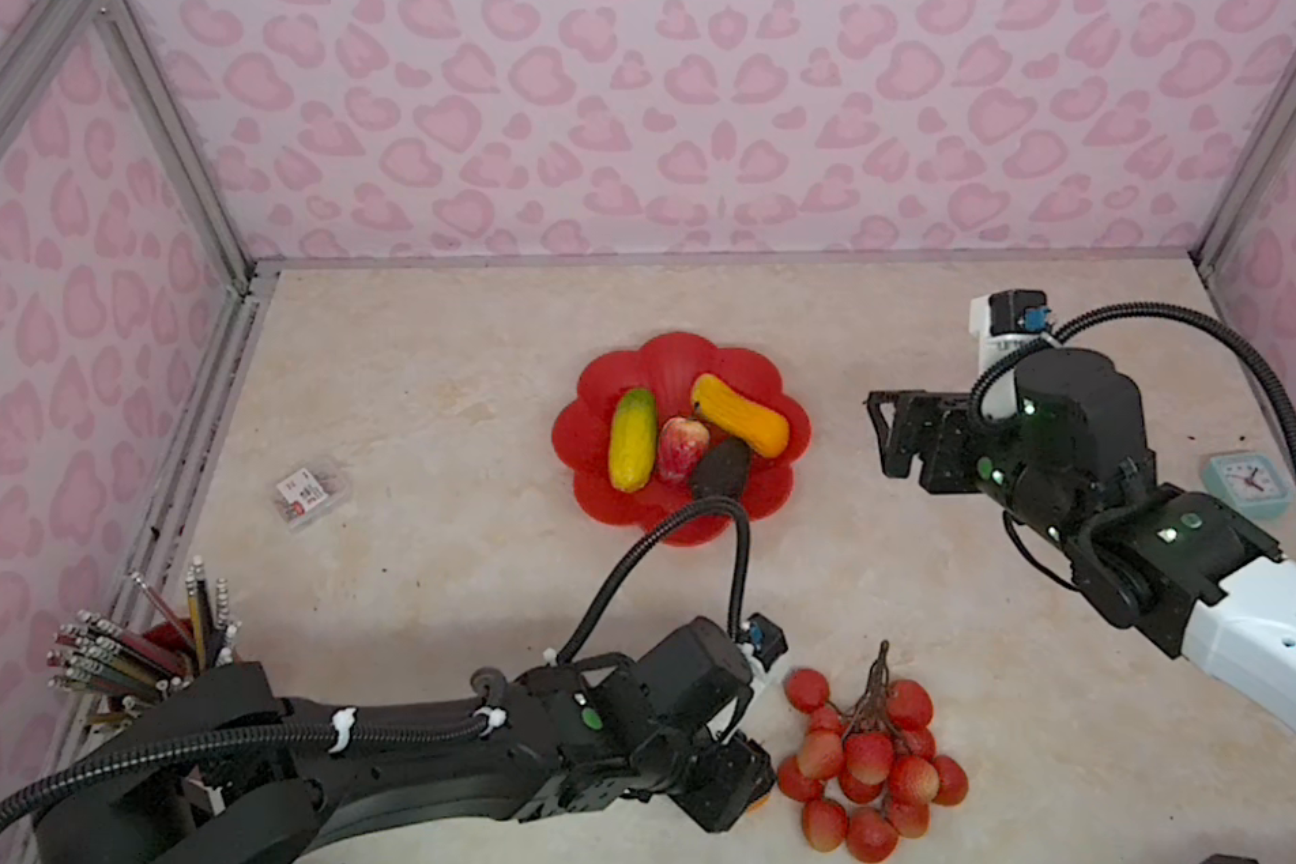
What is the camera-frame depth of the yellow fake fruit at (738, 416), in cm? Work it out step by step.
True size ≈ 11.5 cm
Edge pixels: (690, 387), (786, 444)
Size in the image = √((786 − 690)² + (444 − 387)²) = 112 px
Focal length ≈ 1020 px
Distance = focal length × true size / size in the image = 1020 × 11.5 / 112 = 104.7 cm
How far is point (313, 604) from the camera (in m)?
0.953
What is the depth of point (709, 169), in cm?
117.5
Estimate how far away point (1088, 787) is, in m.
0.842
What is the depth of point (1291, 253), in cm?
113.7
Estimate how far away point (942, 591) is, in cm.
96.3
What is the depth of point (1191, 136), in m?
1.142
